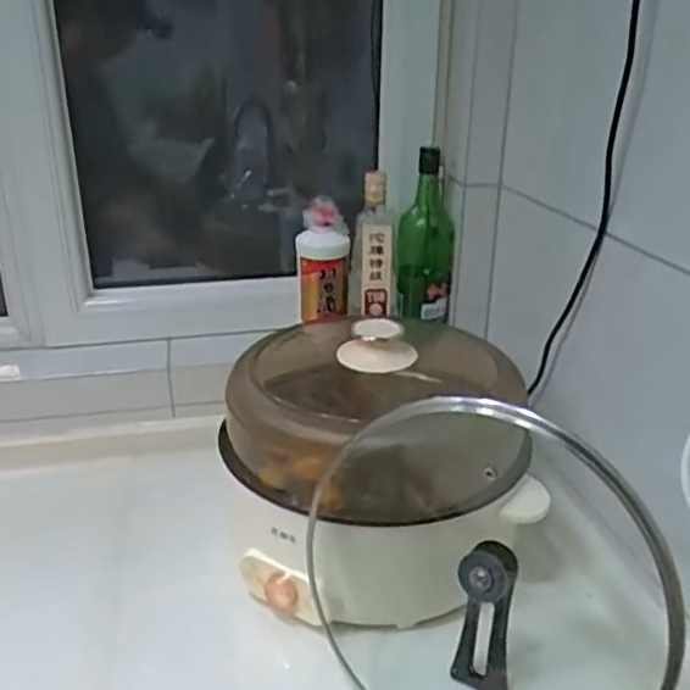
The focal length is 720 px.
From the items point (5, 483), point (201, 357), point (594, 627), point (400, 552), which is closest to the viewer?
point (400, 552)

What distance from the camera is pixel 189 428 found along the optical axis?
1.042m

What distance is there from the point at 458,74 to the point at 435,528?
63.7 cm

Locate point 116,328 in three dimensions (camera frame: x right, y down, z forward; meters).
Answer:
(-0.331, -0.024, 1.043)

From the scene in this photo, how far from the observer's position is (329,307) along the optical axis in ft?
3.437

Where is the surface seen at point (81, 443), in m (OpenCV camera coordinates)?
(-0.369, 0.137, 1.006)

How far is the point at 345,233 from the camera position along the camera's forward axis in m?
1.047

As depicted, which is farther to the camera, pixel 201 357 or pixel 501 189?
pixel 201 357

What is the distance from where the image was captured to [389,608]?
724 mm

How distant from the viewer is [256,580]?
76.1 centimetres

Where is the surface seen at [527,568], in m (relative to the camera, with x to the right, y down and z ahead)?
(0.208, 0.255, 0.820)

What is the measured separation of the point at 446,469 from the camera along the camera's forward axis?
27.91 inches

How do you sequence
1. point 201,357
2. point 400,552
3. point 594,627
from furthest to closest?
point 201,357 → point 594,627 → point 400,552

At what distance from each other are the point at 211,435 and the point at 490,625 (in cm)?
53.6

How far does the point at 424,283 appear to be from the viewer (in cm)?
114.1

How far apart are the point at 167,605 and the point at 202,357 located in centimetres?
42.0

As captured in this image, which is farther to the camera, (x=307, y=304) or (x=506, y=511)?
(x=307, y=304)

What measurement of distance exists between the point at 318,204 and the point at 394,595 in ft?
1.721

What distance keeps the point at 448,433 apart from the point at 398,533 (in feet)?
0.341

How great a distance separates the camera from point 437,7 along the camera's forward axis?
1.028 m

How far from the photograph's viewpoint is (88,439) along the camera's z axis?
100.8 centimetres

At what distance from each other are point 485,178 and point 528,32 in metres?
0.189

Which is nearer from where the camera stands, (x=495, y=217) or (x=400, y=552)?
(x=400, y=552)
